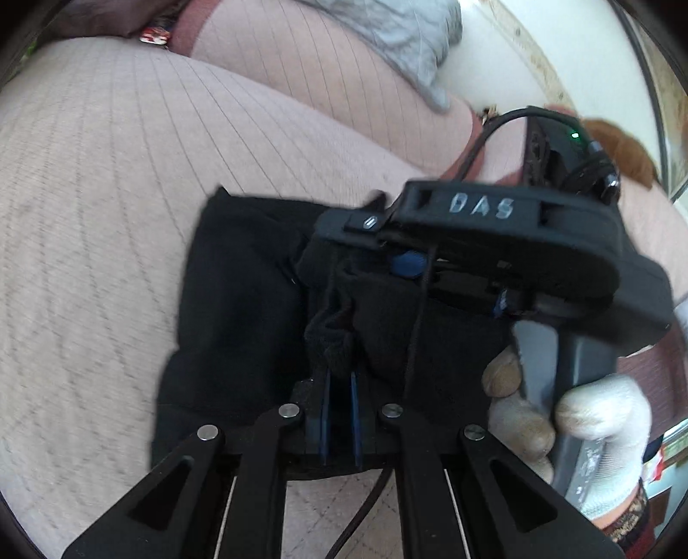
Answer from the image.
the black pants at (x=241, y=310)/pixel (x=272, y=416) farther from lens = black pants at (x=241, y=310)
distance camera to pixel (x=450, y=145) (metres) = 0.496
